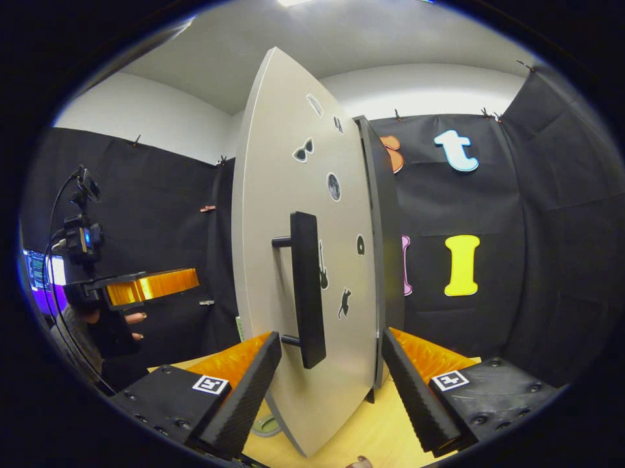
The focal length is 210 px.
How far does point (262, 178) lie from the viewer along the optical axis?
16.4cm

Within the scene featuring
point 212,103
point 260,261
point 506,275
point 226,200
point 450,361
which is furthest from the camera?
point 212,103

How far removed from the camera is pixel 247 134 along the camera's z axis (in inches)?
6.04

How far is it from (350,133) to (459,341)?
41.07 inches

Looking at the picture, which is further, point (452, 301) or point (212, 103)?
point (212, 103)

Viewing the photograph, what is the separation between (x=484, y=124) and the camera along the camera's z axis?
655 mm

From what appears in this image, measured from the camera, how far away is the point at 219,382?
65 mm

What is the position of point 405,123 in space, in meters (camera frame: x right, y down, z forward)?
(0.452, -0.636, 0.844)

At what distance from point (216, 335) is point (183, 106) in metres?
1.997

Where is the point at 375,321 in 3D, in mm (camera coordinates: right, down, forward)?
(130, 209, 391)

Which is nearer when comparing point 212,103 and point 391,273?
point 391,273

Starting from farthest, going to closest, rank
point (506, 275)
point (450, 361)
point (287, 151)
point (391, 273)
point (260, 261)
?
point (506, 275)
point (391, 273)
point (287, 151)
point (260, 261)
point (450, 361)

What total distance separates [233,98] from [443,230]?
81.18 inches

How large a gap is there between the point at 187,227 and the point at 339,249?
3.645 feet

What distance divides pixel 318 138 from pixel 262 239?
19.1cm

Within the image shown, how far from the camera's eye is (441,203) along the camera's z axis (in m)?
0.760

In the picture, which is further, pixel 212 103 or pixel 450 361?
pixel 212 103

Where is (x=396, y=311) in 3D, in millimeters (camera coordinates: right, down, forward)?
(217, 232, 484)

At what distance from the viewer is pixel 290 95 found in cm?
21.1

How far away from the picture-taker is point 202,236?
3.736ft

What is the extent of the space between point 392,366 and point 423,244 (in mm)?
807

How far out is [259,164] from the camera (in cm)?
16.1

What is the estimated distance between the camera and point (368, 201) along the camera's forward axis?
0.426m
